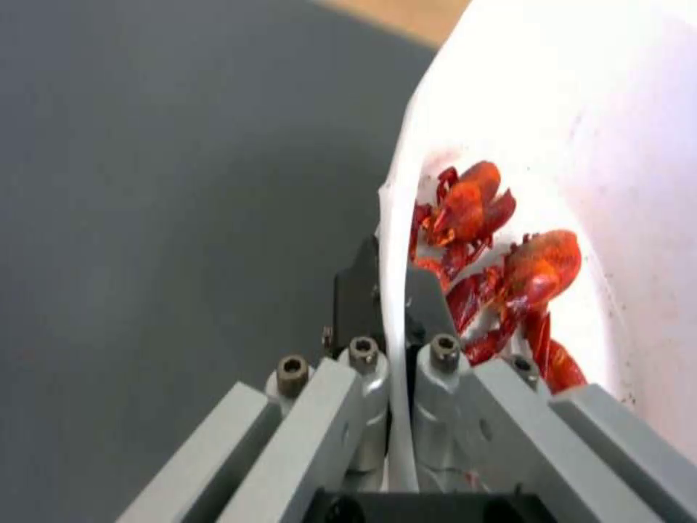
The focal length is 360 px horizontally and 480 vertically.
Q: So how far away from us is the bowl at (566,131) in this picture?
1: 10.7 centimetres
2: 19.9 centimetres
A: 2
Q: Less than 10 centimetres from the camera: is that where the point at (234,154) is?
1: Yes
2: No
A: 2
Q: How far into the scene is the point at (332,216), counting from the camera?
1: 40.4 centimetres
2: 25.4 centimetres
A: 2
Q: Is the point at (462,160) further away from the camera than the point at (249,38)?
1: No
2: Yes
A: 1
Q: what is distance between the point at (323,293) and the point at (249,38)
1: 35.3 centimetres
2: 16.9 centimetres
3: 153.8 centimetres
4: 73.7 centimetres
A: 2
